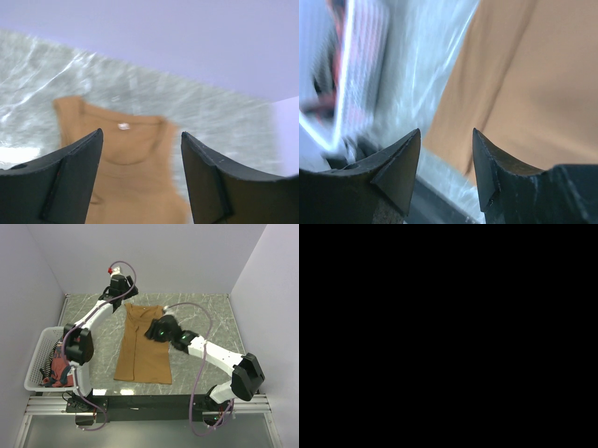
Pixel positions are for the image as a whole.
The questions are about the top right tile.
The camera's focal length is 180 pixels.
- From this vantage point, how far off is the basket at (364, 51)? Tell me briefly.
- Around 34.7 cm.
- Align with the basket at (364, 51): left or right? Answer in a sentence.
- It's left for the basket at (364, 51).
